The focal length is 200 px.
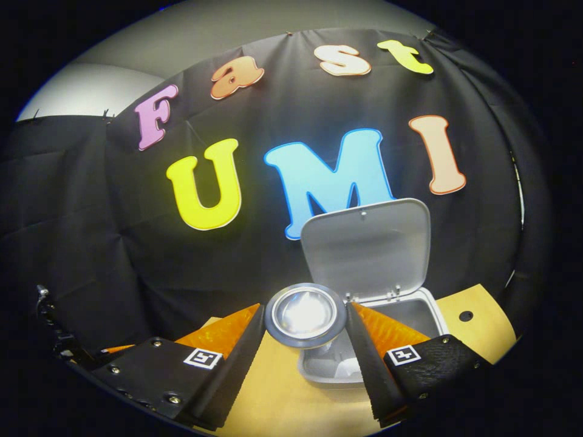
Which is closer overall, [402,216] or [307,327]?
[307,327]

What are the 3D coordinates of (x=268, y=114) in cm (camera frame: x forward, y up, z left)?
(51.1, 35.9, 7.7)

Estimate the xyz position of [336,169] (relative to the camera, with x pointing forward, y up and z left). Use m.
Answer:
(0.506, 0.154, -0.122)

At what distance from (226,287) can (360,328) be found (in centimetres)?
63.3

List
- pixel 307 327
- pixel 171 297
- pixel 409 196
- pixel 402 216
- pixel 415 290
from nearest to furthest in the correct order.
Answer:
pixel 307 327 → pixel 402 216 → pixel 415 290 → pixel 409 196 → pixel 171 297

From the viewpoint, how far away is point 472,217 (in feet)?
1.49

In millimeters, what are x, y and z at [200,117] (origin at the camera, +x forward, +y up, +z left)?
(547, 408, 333)

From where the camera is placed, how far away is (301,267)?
569 mm

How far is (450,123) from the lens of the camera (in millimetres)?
408

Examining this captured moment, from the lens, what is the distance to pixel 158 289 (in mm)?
667

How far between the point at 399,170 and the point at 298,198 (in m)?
0.31

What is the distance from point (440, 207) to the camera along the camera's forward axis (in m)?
0.48

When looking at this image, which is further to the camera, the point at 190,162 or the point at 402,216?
the point at 190,162

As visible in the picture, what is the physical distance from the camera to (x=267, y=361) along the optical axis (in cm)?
41.4

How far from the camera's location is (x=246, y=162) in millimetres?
543

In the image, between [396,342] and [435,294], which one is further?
[435,294]

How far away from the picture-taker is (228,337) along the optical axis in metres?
0.09

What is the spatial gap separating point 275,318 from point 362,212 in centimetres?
18.8

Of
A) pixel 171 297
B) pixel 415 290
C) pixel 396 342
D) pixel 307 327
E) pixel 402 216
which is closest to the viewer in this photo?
pixel 396 342

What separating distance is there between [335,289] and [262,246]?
316 mm

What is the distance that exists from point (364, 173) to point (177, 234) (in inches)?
26.31

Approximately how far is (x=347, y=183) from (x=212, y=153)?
0.42 metres

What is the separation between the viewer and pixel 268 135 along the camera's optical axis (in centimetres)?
52.1
